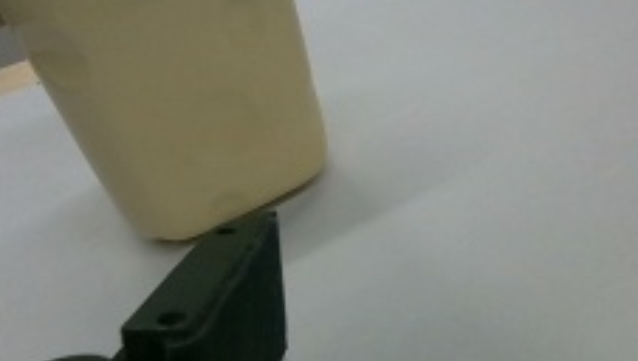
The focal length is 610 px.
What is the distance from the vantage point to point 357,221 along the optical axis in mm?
235

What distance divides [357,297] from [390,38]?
0.620 feet

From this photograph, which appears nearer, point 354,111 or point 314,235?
point 314,235

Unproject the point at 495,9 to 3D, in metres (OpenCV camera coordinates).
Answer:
(0.105, -0.101, 0.355)

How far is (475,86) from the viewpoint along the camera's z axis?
293 mm

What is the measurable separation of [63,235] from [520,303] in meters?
0.185

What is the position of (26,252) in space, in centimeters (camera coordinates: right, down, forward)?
(-11.4, 2.9, 26.3)

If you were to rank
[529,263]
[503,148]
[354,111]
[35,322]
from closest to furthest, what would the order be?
[529,263] < [35,322] < [503,148] < [354,111]

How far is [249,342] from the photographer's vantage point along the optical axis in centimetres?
8.5

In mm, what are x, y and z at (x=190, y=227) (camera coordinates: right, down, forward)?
(-46, 17, 234)

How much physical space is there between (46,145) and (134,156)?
0.137 meters

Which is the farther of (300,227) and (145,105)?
(300,227)

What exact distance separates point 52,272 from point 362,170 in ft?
0.412

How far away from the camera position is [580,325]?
17.6cm

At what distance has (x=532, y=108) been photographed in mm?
269

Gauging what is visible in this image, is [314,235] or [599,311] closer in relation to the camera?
[599,311]

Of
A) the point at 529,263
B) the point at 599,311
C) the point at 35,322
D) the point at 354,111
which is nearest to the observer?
the point at 599,311

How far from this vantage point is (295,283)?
8.55 inches

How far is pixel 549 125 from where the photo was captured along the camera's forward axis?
0.257 m

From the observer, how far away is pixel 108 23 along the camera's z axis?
0.611 feet

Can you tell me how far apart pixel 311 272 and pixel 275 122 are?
0.179 ft

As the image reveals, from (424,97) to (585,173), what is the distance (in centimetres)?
9.3

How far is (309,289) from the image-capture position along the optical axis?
0.699 ft
